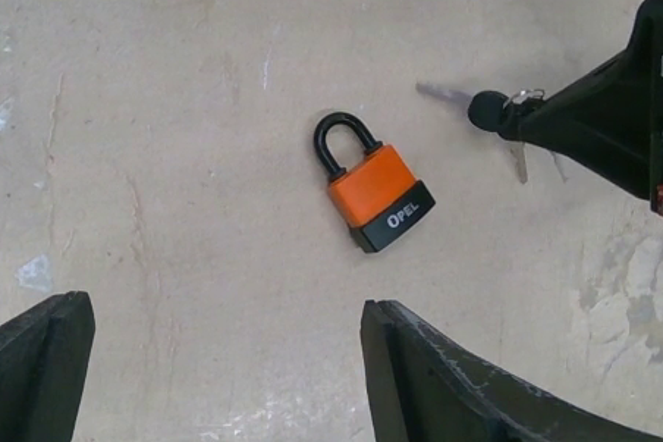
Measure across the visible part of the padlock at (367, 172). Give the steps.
True size ≈ 4.3 cm
Edges: (331, 201), (395, 151)
Size in pixels = √((395 - 331)² + (201 - 151)²) = 81 px
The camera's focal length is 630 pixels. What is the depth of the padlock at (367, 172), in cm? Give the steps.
Depth = focal length · true size / size in pixels = 630 · 4.3 / 81 = 33.4 cm
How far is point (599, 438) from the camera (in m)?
0.069
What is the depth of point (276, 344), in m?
0.329
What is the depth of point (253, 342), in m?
0.325
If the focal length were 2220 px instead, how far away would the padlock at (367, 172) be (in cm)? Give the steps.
Depth = focal length · true size / size in pixels = 2220 · 4.3 / 81 = 117.9 cm
